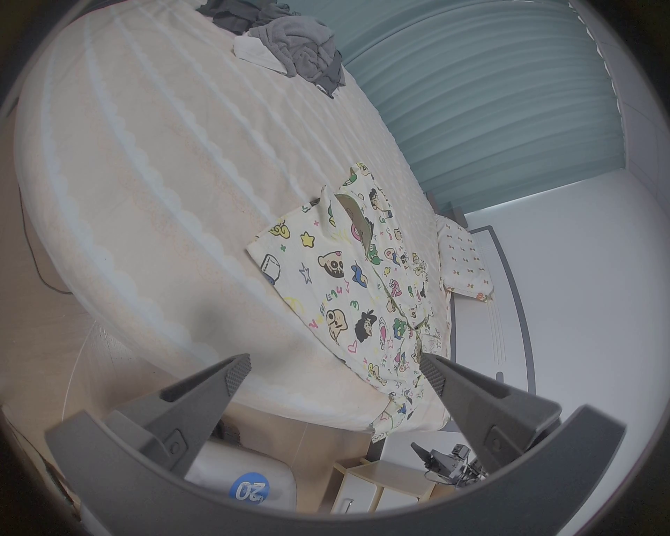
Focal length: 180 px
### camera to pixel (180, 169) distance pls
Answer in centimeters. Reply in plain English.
From where the picture was taken, pixel (180, 169) is about 13 cm away.

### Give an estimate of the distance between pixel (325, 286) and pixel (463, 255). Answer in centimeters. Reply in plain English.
Pixel (325, 286) and pixel (463, 255) are 118 cm apart.

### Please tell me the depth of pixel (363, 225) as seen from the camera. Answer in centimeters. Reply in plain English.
The distance between the lens and pixel (363, 225) is 32 cm.

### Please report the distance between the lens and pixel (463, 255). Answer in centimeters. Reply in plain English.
From where the picture was taken, pixel (463, 255) is about 104 cm away.

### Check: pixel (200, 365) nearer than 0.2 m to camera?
yes

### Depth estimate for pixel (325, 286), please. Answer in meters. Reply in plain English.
From the lens, pixel (325, 286) is about 0.24 m away.

